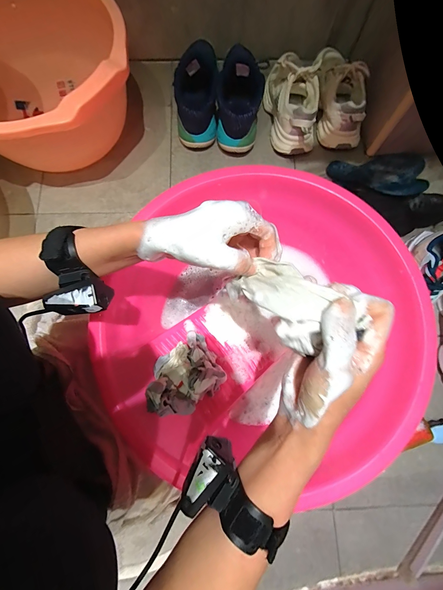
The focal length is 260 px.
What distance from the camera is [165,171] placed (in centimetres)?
63.2

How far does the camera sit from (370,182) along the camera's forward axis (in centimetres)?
60.2

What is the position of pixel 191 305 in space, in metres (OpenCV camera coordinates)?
(-0.061, 0.020, 0.526)

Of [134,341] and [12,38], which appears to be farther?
[12,38]

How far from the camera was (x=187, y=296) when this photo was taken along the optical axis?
53.8cm

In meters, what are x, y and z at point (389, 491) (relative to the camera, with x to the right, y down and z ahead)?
(0.305, 0.357, 0.475)

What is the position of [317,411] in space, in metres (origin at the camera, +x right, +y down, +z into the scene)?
(0.078, 0.095, 0.214)

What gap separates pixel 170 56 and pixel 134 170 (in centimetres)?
34.2

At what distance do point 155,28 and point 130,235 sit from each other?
0.70 metres

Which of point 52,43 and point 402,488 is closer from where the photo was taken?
point 402,488

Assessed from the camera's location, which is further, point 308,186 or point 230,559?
point 308,186

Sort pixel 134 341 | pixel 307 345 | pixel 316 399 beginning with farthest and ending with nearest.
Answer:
pixel 134 341 > pixel 307 345 > pixel 316 399

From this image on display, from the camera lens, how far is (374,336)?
21.9 centimetres

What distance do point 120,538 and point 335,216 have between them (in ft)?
2.14

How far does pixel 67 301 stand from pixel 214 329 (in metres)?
0.23

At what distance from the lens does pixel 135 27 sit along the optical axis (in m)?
0.64

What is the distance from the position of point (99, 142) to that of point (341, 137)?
0.55 metres

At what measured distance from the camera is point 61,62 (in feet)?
1.90

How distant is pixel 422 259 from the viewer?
1.651 feet

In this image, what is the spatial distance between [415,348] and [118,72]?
663 mm

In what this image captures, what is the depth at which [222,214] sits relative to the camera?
25.5 centimetres

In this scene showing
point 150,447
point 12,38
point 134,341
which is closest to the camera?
point 150,447

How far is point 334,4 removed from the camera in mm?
605
